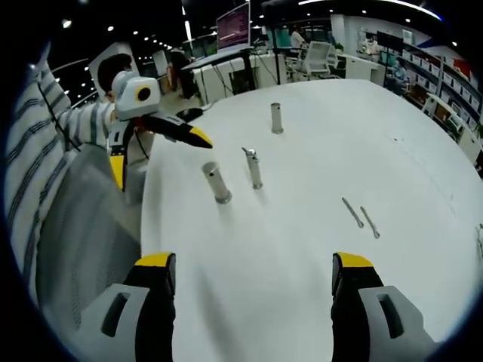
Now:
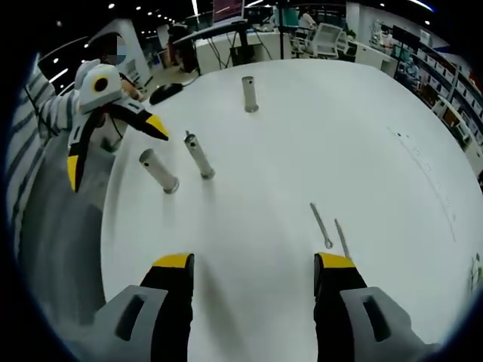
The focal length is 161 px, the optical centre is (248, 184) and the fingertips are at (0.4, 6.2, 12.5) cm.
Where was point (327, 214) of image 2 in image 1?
[356, 204]
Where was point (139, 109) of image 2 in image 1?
[180, 122]
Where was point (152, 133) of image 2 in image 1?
[196, 142]
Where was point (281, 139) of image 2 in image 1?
[307, 153]
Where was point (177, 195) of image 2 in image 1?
[233, 203]
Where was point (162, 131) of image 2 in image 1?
[207, 140]
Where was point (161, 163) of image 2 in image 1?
[220, 174]
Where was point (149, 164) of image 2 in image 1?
[214, 174]
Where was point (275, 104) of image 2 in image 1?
[294, 125]
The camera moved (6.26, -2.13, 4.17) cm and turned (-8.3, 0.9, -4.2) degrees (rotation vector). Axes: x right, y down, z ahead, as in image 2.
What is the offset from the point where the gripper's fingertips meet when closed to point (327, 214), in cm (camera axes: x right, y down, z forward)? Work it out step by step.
Match in image 1: (356, 204)
Lens distortion: too large to triangulate
Estimated depth ≈ 15.5 cm
Right of the camera ≈ 8.5 cm
Down from the camera ≈ 3.2 cm
From the fingertips = (right, down, depth) - fingertips = (8.5, 3.2, 15.5) - (0.4, 6.2, 12.5) = (8.1, -3.0, 3.0) cm
Between the fingers? no
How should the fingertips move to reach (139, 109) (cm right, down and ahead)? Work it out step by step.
Match in image 1: (180, 122)
Lens distortion: too large to triangulate
Estimated depth ≈ 18.8 cm
Right of the camera ≈ -17.0 cm
Down from the camera ≈ -11.8 cm
From the fingertips = (right, down, depth) - fingertips = (-17.0, -11.8, 18.8) - (0.4, 6.2, 12.5) = (-17.4, -18.0, 6.3) cm
Between the fingers? no
